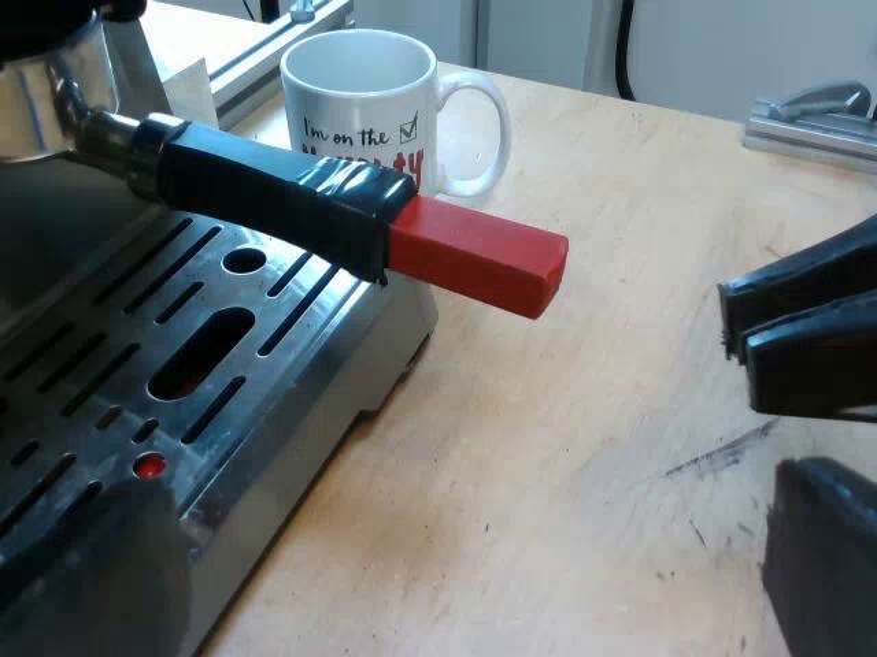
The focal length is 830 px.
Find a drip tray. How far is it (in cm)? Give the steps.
Location: (206, 344)
Opposite edges: (55, 304), (304, 492)
Apparent size = sqrt((304 - 55)**2 + (492 - 304)**2) = 312 px
Real size ~ 13.0 cm
Depth = focal length * real size / apparent size = 830 * 13.0 / 312 = 34.6 cm
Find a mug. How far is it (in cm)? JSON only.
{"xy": [350, 117], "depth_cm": 41.4}
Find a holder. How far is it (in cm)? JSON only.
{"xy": [295, 192], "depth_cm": 22.5}
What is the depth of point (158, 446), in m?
0.288
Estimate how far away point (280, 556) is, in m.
0.322
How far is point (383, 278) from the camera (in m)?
0.233
